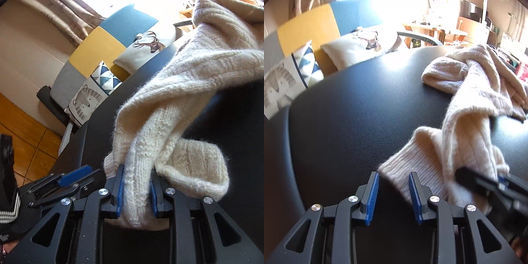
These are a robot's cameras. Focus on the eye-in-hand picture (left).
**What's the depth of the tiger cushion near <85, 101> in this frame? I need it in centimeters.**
85

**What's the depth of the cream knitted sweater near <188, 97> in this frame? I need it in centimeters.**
9

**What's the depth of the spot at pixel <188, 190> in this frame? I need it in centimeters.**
8

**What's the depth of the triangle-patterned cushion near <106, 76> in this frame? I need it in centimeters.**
78

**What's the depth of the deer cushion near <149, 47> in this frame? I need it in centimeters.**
63

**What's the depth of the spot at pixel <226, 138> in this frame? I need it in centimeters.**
11

